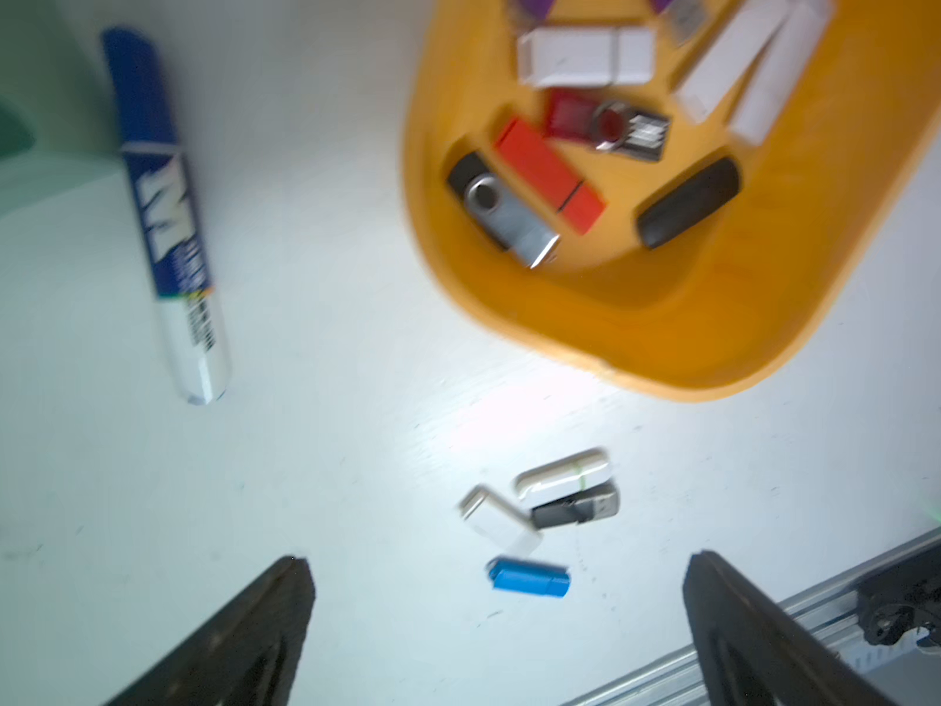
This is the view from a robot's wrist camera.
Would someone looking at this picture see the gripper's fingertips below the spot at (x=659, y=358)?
yes
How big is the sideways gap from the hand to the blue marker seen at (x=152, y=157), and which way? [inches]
left: 4.9
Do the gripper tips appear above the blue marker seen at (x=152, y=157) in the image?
no
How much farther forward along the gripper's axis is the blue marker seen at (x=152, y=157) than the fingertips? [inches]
3.6
